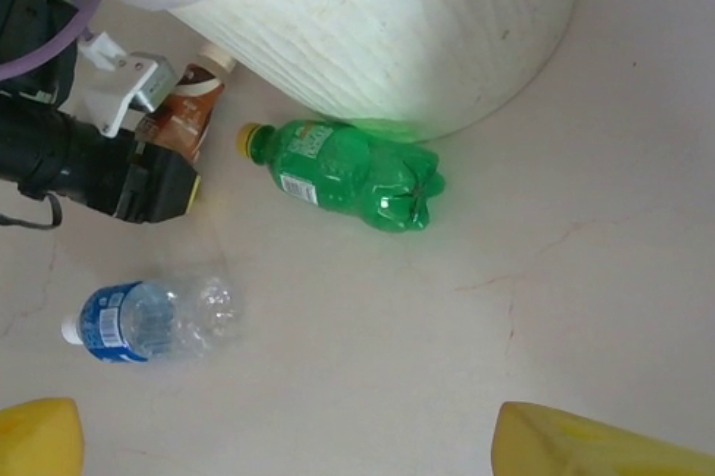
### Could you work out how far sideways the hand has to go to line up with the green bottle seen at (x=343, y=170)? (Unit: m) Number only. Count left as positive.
-0.037

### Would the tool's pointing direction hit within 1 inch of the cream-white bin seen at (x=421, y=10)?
no

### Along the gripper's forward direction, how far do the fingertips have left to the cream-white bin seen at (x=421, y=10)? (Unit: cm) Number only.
22.0

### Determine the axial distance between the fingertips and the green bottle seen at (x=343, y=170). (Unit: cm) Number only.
27.9

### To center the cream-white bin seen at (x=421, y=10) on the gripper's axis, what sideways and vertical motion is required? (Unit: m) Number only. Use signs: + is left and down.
(-0.063, -0.040)

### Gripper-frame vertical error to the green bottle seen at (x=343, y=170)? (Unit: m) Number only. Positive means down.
0.065

